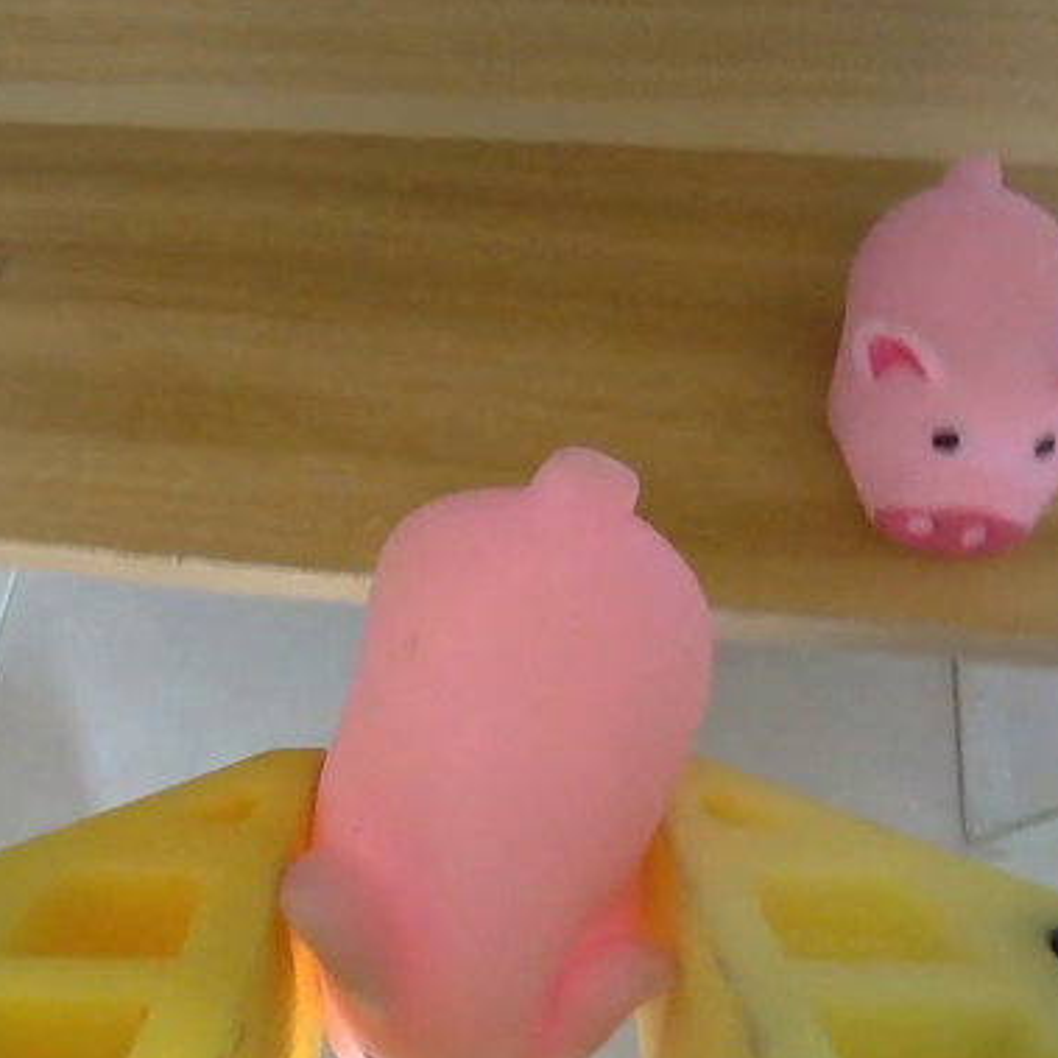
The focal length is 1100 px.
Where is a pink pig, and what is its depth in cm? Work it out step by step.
Pixel: (972, 386)
Endpoints: (867, 237), (1055, 495)
Span in pixels = √((1055 - 867)² + (495 - 237)²) = 319 px
Physical span ≈ 4.1 cm
Distance = focal length × physical span / span in pixels = 1100 × 4.1 / 319 = 14.1 cm
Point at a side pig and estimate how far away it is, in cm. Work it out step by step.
Pixel: (526, 702)
Endpoints: (330, 748), (670, 793)
Span in pixels = √((670 - 330)² + (793 - 748)²) = 343 px
Physical span ≈ 2.5 cm
Distance = focal length × physical span / span in pixels = 1100 × 2.5 / 343 = 8.0 cm
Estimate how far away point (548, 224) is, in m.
0.175
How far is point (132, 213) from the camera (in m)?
0.183
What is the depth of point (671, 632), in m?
0.084
